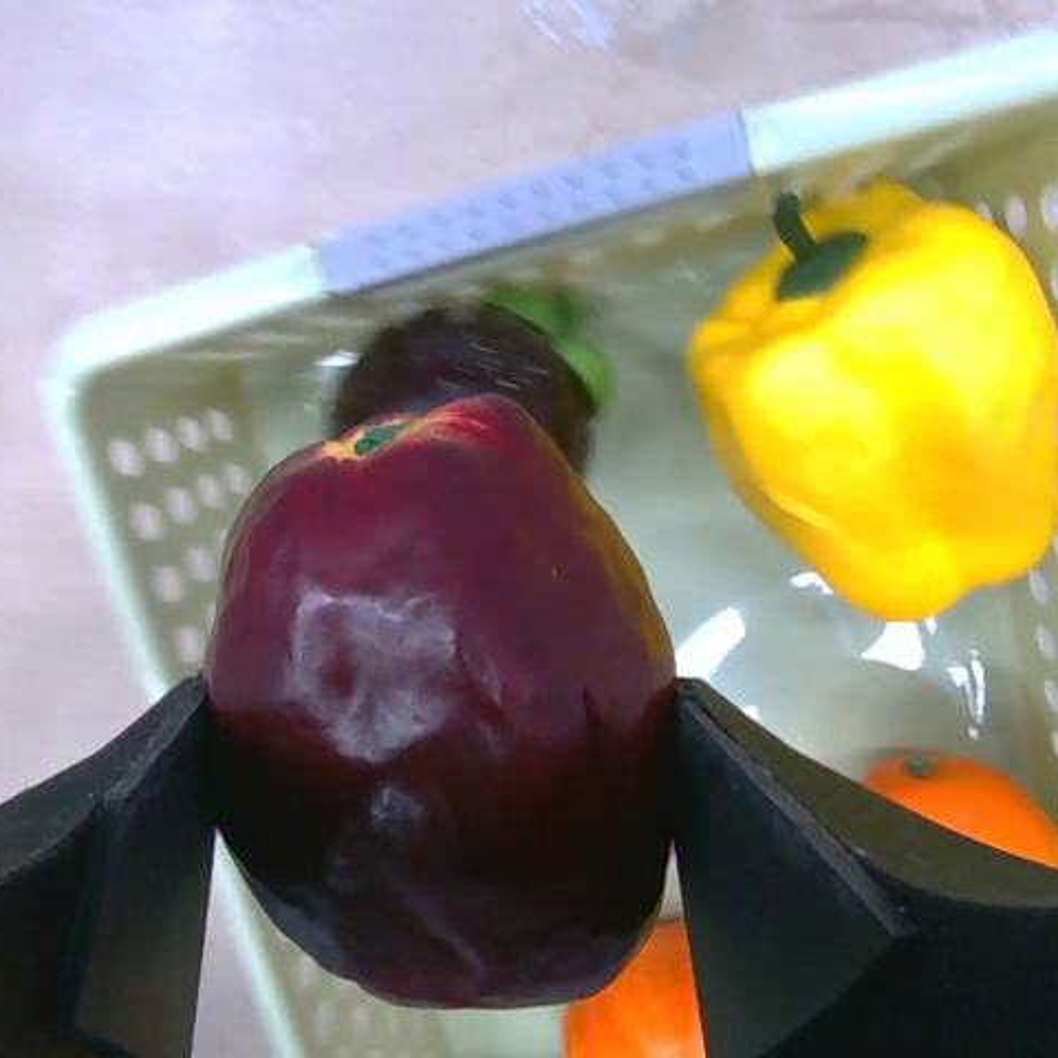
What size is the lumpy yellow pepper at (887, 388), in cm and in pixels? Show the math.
Real size ≈ 9.1 cm
Endpoints: (806, 212), (978, 586)
Size in pixels = √((978 - 806)² + (586 - 212)²) = 412 px
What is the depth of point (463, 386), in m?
0.20
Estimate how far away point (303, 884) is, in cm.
12.0
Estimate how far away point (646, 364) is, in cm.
25.4
